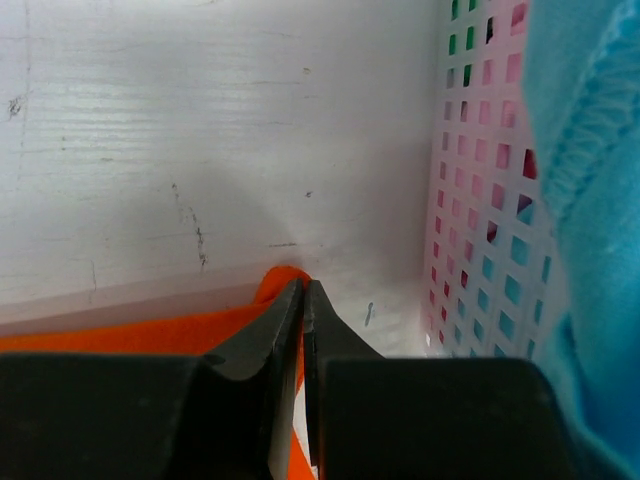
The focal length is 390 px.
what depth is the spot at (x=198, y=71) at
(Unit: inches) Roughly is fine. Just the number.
5

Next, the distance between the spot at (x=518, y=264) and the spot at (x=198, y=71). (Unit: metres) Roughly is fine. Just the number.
0.11

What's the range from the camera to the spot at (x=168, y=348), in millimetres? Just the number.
147

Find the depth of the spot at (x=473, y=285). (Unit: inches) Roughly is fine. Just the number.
5

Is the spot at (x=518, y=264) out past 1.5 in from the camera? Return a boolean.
True

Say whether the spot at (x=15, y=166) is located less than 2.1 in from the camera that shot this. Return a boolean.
False

